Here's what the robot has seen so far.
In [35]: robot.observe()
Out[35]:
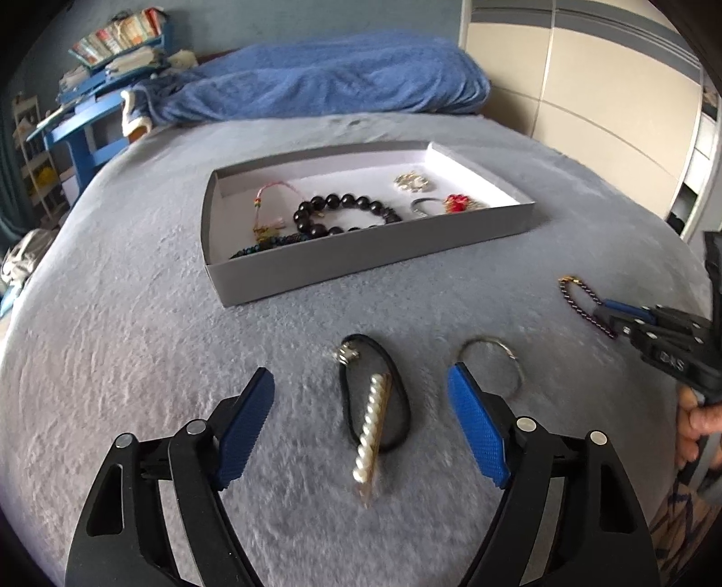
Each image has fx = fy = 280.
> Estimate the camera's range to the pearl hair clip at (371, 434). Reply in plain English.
The pearl hair clip at (371, 434) appears at a camera distance of 114 millimetres.
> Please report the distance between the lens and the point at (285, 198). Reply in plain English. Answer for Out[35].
The depth of the point at (285, 198) is 272 millimetres.
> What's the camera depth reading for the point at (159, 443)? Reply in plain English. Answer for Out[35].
The point at (159, 443) is at a depth of 64 millimetres.
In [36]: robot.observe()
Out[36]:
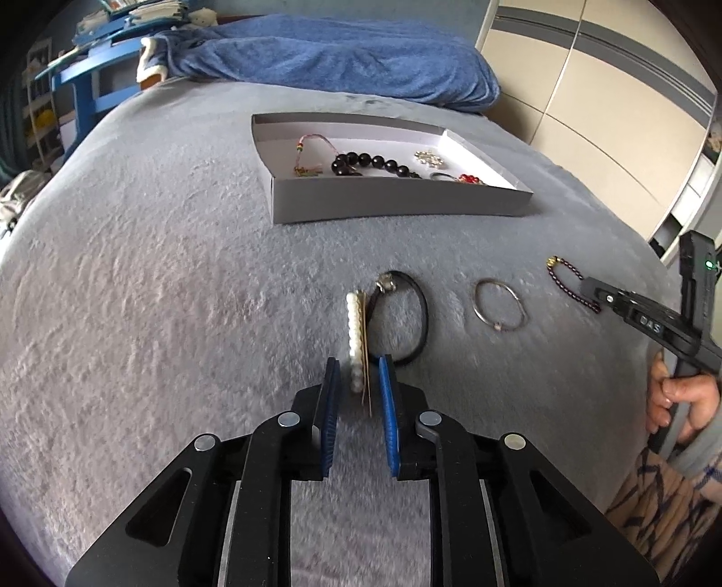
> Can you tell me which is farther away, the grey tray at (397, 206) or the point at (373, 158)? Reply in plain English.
Looking at the grey tray at (397, 206) and the point at (373, 158), the one further back is the point at (373, 158).
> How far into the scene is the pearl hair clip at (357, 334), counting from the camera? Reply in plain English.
The pearl hair clip at (357, 334) has a depth from the camera of 135 millimetres.
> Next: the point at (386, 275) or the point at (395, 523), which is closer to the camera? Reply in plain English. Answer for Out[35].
Comparing how far the point at (386, 275) and the point at (395, 523) are from the camera, the nearer is the point at (395, 523).
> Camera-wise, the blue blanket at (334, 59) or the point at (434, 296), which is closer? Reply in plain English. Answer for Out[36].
Measured from the camera, the closer of the blue blanket at (334, 59) and the point at (434, 296) is the point at (434, 296).
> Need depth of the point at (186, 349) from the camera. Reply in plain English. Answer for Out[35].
In camera coordinates, the point at (186, 349) has a depth of 144 millimetres.
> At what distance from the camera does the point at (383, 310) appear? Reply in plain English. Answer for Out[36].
The point at (383, 310) has a depth from the camera of 154 millimetres.
